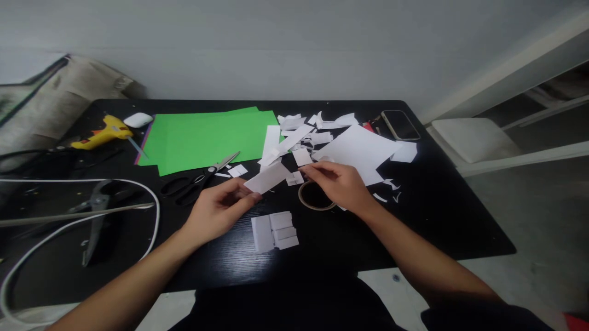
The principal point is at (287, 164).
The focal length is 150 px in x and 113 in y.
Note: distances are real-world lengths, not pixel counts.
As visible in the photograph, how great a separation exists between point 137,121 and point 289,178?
1.446ft

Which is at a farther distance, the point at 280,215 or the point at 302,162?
the point at 302,162

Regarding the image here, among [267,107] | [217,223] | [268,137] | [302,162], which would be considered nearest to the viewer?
[217,223]

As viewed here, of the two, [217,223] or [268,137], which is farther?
[268,137]

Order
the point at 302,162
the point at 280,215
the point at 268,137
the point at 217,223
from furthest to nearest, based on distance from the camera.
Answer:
the point at 268,137, the point at 302,162, the point at 280,215, the point at 217,223

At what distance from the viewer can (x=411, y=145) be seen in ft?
1.26

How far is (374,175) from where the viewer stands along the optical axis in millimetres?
366

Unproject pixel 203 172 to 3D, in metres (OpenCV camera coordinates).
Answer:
(-0.188, 0.024, 0.329)

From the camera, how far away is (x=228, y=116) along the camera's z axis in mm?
447

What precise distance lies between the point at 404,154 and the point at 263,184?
0.39m

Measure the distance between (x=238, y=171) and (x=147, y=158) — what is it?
219 millimetres

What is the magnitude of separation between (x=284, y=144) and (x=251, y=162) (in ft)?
0.35

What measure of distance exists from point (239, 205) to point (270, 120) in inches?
13.94

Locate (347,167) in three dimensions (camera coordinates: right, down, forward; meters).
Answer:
(0.097, 0.007, 0.236)

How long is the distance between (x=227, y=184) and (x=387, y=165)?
402mm

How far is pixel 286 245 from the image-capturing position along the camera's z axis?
26.8cm

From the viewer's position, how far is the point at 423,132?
443 millimetres

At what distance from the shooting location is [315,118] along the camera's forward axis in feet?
1.42

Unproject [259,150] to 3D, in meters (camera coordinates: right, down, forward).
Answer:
(-0.073, -0.047, 0.375)

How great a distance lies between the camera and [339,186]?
225mm

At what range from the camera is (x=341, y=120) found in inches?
17.30

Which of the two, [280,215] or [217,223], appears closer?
[217,223]

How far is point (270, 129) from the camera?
0.41 m
